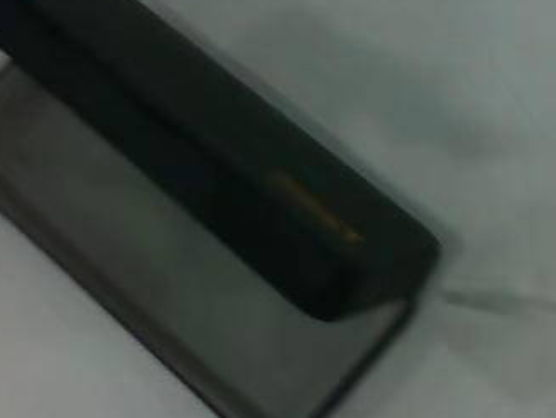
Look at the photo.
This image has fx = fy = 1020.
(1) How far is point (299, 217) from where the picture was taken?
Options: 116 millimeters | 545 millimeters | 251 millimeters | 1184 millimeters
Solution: 251 millimeters
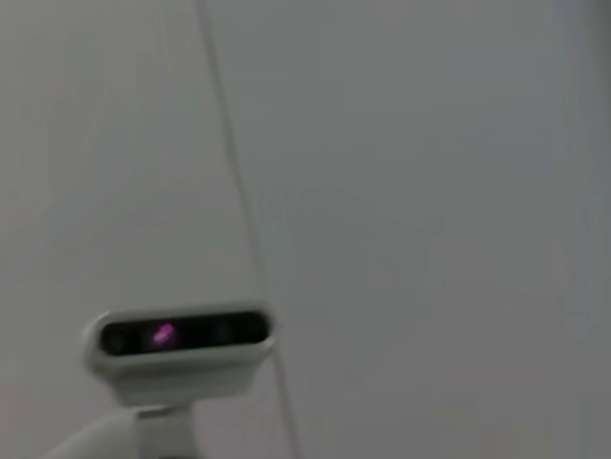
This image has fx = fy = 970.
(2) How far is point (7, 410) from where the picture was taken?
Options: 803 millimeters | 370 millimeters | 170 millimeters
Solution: 803 millimeters
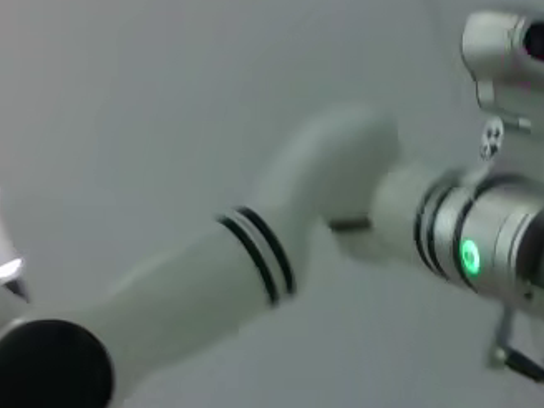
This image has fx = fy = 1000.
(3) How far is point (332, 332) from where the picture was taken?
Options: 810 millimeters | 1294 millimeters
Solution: 810 millimeters
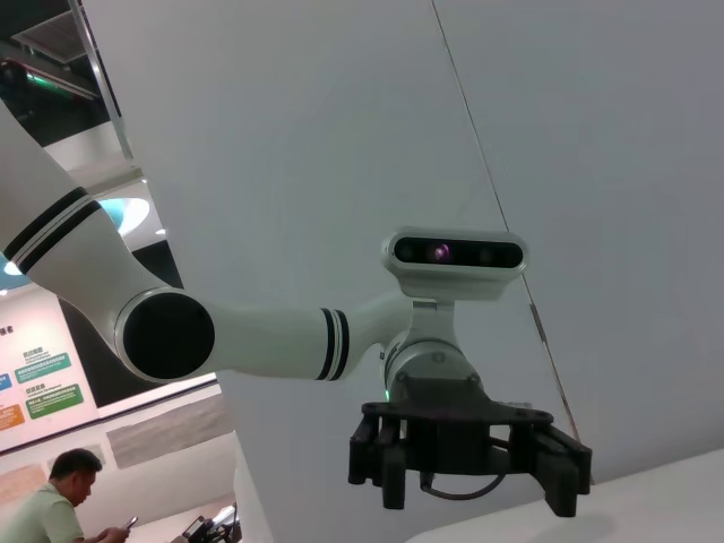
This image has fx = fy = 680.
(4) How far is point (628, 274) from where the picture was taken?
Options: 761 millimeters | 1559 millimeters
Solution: 761 millimeters
